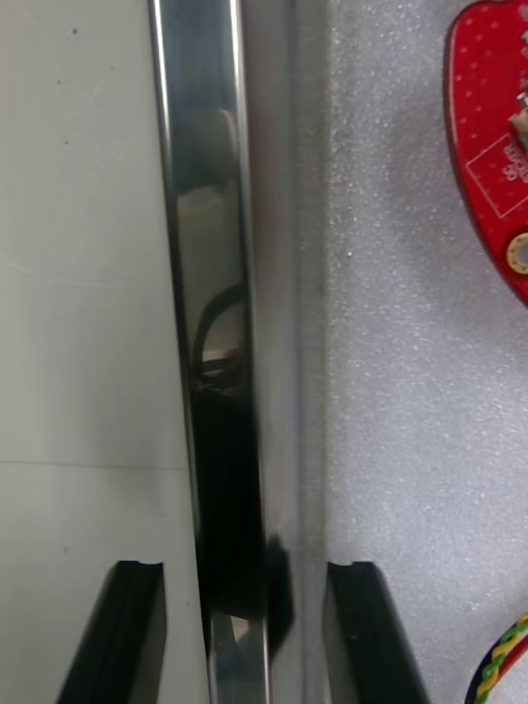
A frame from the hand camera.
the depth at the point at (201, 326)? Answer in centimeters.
7.0 cm

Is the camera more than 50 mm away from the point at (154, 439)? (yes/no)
yes

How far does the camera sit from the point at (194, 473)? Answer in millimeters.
77 mm

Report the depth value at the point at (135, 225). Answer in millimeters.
97 mm

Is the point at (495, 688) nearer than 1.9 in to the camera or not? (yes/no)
no

